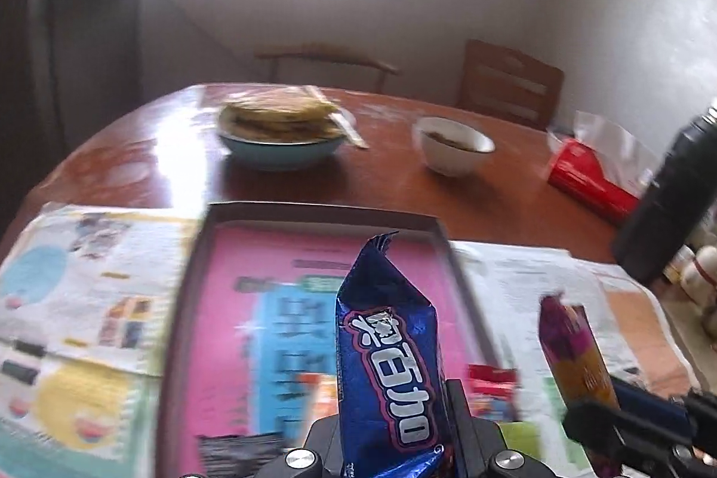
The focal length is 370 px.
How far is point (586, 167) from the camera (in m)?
0.547
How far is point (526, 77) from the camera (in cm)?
111.9
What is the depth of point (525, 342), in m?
0.329
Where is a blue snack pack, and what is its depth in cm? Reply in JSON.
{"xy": [394, 436], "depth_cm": 7.9}
